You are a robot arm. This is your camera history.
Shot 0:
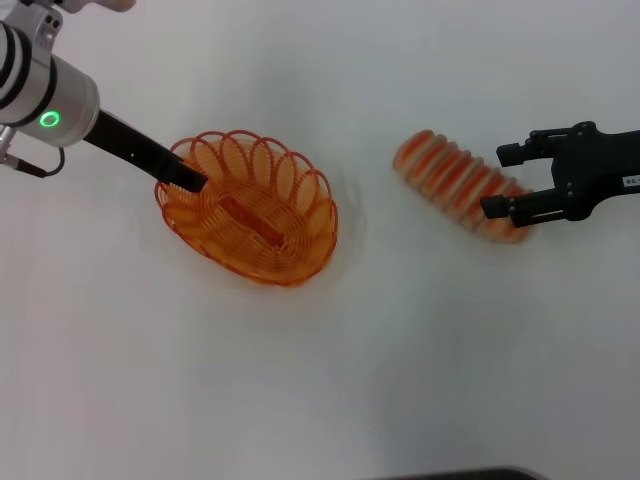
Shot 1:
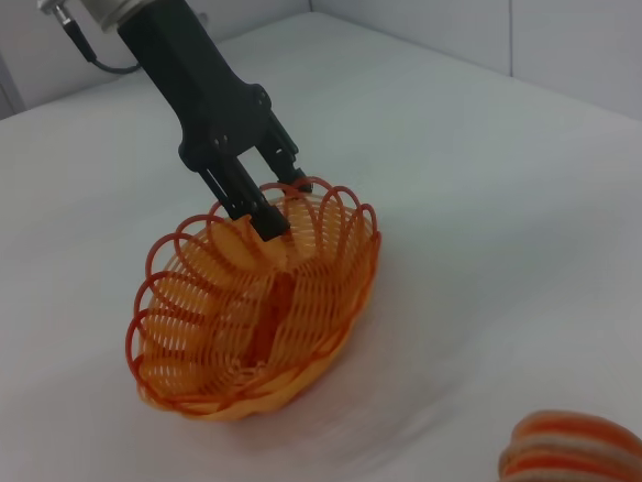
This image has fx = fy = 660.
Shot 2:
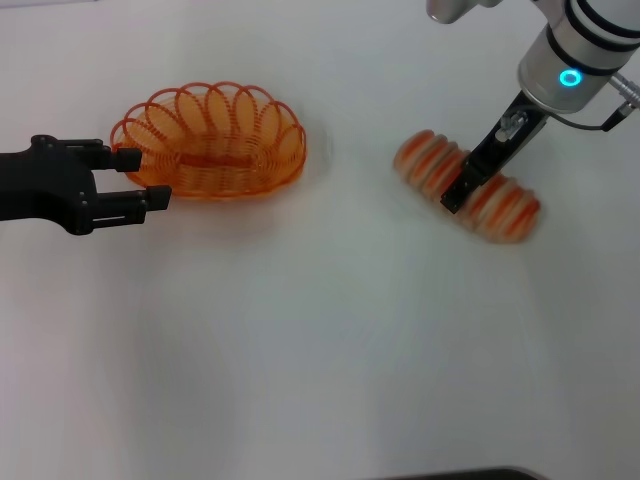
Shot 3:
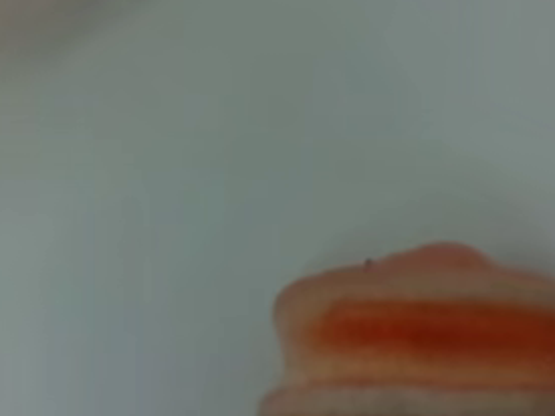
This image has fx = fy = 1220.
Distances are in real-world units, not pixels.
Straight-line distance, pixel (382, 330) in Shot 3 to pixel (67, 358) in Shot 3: sixty millimetres.
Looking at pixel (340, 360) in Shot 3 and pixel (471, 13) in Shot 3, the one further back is pixel (471, 13) in Shot 3.
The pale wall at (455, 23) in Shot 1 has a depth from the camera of six hundred fifty-two millimetres.
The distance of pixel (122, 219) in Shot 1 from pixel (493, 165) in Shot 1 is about two hundred ninety-two millimetres.
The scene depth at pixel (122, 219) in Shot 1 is five hundred thirty-five millimetres.
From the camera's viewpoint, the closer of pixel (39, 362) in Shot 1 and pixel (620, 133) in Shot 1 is pixel (39, 362) in Shot 1.
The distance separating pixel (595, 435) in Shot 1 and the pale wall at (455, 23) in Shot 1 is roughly four hundred eighty-seven millimetres.
